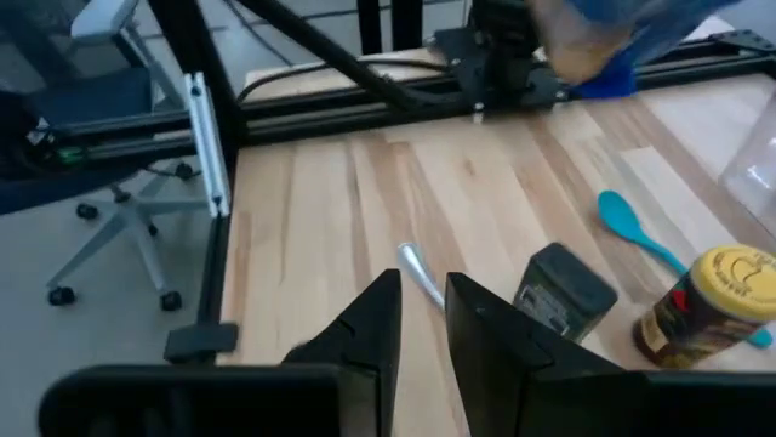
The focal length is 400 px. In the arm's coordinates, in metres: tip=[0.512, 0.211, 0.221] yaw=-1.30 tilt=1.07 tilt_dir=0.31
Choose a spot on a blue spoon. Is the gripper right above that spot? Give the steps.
Blue spoon: pixel (618, 214)
Where the gripper would land: below the image
Gap right in the image ≈ 0.204 m
Gap up in the image ≈ 0.205 m
Image right, in the arm's axes = (cos(yaw), sin(yaw)) = (cos(-1.30), sin(-1.30)) = (0.267, -0.964)
Image up, in the arm's axes = (-sin(yaw), cos(yaw)) = (0.964, 0.267)
Move = gap right · image right + gap up · image up = 0.204 · (0.267, -0.964) + 0.205 · (0.964, 0.267) = (0.252, -0.142) m
New position = tip + move = (0.512, 0.211) + (0.252, -0.142) = (0.764, 0.069) m
Length of the move = √(0.252² + (-0.142)²) = 0.289 m
Lined up (within 0.02 m)? 0.289 ≥ 0.02, so no
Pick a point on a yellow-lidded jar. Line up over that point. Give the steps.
Yellow-lidded jar: pixel (715, 305)
Where the gripper would land: below the image
Gap right in the image ≈ 0.180 m
Gap up in the image ≈ 0.060 m
Image right, in the arm's axes = (cos(yaw), sin(yaw)) = (cos(-1.30), sin(-1.30)) = (0.267, -0.964)
Image up, in the arm's axes = (-sin(yaw), cos(yaw)) = (0.964, 0.267)
Move = gap right · image right + gap up · image up = 0.180 · (0.267, -0.964) + 0.060 · (0.964, 0.267) = (0.106, -0.157) m
New position = tip + move = (0.512, 0.211) + (0.106, -0.157) = (0.618, 0.054) m
Length of the move = √(0.106² + (-0.157)²) = 0.189 m
Lined up before the move (within 0.02 m)? 0.189 ≥ 0.02, so no
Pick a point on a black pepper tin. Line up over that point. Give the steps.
Black pepper tin: pixel (564, 291)
Where the gripper would land: below the image
Gap right in the image ≈ 0.098 m
Gap up in the image ≈ 0.082 m
Image right, in the arm's axes = (cos(yaw), sin(yaw)) = (cos(-1.30), sin(-1.30)) = (0.267, -0.964)
Image up, in the arm's axes = (-sin(yaw), cos(yaw)) = (0.964, 0.267)
Move = gap right · image right + gap up · image up = 0.098 · (0.267, -0.964) + 0.082 · (0.964, 0.267) = (0.105, -0.073) m
New position = tip + move = (0.512, 0.211) + (0.105, -0.073) = (0.617, 0.138) m
Length of the move = √(0.105² + (-0.073)²) = 0.128 m
Lined up before the move (within 0.02 m)? 0.128 ≥ 0.02, so no
